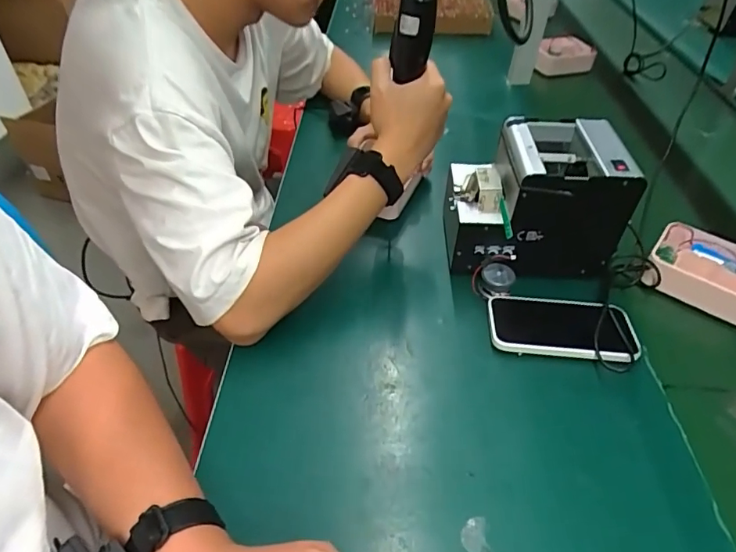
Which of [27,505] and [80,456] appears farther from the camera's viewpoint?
[80,456]

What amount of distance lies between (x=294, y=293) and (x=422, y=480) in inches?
8.40

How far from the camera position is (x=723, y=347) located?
596 millimetres

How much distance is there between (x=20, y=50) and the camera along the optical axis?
2125mm

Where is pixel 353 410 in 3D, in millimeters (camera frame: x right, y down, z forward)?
(-15, 130, 473)

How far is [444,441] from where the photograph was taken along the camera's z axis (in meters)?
0.453

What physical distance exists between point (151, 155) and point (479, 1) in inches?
37.80

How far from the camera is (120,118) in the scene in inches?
17.70

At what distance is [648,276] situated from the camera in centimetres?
59.8

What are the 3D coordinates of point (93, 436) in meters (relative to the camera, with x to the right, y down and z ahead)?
(-0.212, 0.124, 0.369)

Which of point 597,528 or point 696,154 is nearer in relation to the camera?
point 597,528

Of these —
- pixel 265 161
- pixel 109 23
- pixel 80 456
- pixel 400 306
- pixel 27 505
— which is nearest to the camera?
pixel 27 505

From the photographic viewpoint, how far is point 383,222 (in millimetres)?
669

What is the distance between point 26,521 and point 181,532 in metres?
0.089

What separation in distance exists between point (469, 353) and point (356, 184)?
21.6cm

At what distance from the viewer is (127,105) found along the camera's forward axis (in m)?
0.438

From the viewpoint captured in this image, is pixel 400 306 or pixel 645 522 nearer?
pixel 645 522

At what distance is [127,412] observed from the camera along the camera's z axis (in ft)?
1.265

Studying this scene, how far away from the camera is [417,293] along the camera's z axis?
23.54 inches

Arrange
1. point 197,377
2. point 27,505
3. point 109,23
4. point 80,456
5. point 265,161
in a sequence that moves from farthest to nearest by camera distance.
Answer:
point 197,377
point 265,161
point 109,23
point 80,456
point 27,505

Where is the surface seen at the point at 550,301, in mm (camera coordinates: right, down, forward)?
(207, 29, 563)

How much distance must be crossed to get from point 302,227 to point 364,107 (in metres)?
0.416

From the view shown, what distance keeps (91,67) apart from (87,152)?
0.104 metres
